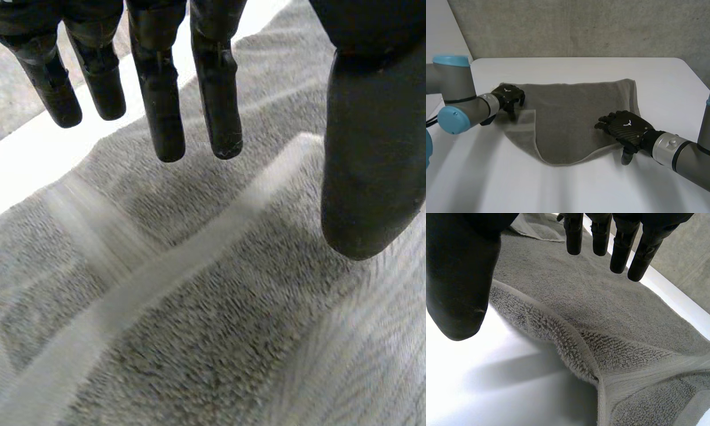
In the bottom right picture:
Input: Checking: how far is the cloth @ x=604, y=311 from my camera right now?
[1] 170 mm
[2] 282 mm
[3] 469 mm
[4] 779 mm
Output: [2] 282 mm
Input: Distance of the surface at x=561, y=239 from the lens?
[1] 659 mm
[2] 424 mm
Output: [2] 424 mm
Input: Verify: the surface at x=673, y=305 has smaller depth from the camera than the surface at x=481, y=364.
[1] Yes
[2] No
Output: [2] No
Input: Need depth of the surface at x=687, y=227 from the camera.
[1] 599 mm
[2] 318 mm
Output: [1] 599 mm
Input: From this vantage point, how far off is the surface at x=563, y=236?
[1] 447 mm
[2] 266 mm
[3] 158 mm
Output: [1] 447 mm
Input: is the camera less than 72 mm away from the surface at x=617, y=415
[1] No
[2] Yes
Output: [1] No
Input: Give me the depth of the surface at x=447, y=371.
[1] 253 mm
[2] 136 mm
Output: [2] 136 mm
